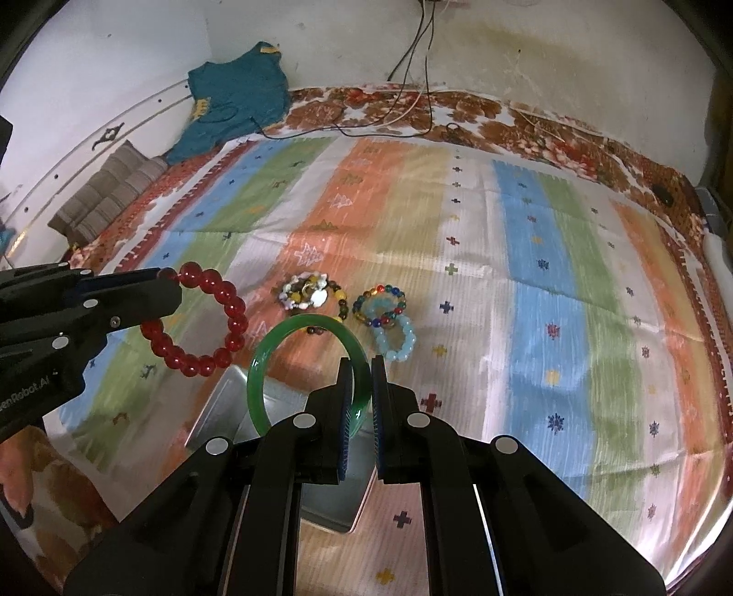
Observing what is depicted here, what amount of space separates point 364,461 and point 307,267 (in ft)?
0.812

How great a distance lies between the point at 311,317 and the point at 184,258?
1.228ft

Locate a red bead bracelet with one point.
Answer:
(202,321)

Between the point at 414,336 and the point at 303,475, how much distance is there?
0.240m

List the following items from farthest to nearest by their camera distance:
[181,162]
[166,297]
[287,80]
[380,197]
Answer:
[287,80] → [181,162] → [380,197] → [166,297]

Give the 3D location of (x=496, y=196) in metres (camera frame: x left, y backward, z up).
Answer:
(-0.238, -0.449, 0.186)

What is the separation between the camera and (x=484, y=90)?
679mm

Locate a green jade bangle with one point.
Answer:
(303, 367)

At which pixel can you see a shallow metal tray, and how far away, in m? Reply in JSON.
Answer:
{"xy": [220, 408], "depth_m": 0.204}

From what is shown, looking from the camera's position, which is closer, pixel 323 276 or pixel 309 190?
pixel 323 276

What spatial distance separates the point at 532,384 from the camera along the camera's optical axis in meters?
0.252

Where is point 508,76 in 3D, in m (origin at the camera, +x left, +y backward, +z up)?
(-0.463, -0.606, 0.721)

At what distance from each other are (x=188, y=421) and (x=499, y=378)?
12.81 inches

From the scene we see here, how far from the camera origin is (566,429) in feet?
0.703

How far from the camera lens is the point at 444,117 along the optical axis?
66.2cm

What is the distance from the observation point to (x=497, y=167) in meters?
0.521

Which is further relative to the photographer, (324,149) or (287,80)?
(287,80)

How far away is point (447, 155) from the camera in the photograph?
1.784 feet

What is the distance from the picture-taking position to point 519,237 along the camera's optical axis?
1.260 feet

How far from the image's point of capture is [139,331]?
30.1 cm
